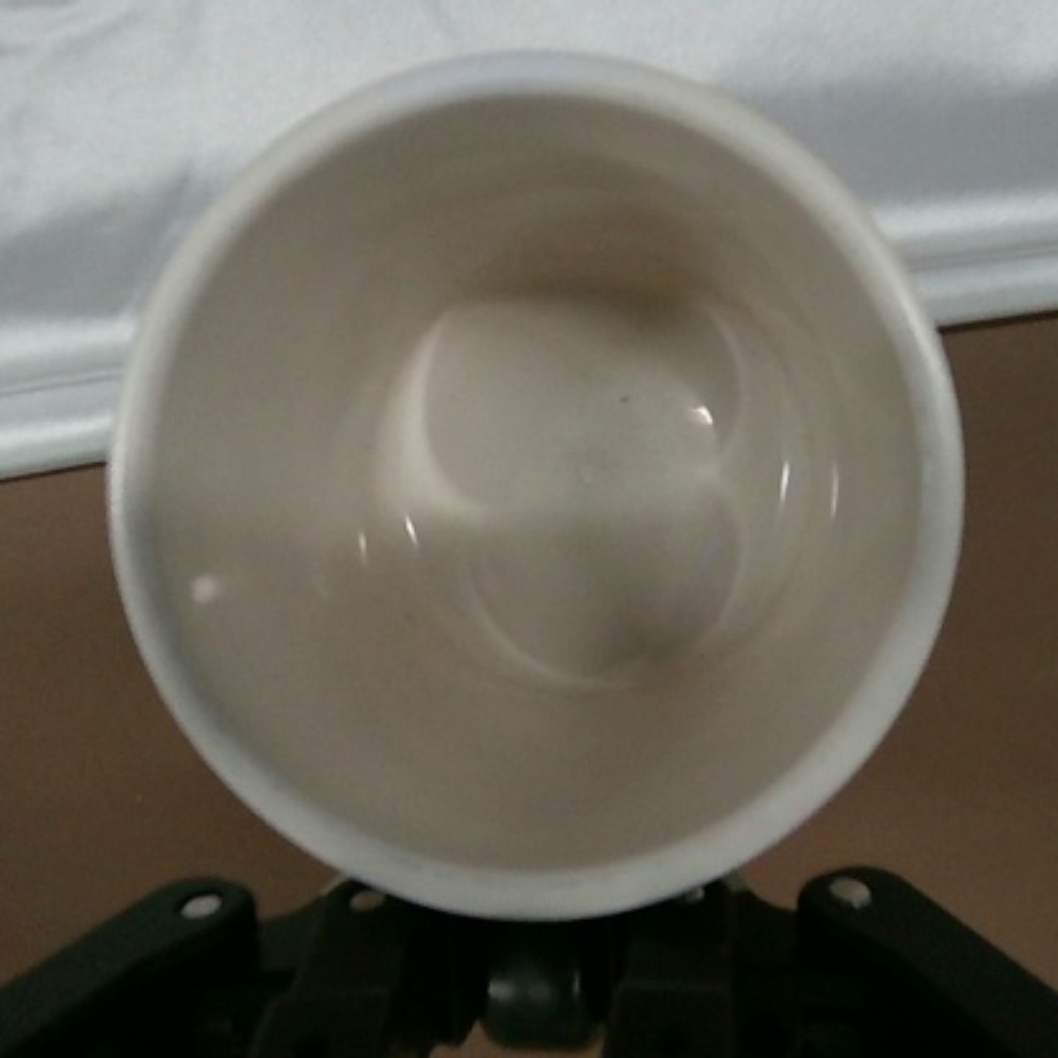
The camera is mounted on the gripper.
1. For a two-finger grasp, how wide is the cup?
About 98 millimeters.
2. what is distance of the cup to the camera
Roughly 184 millimeters.
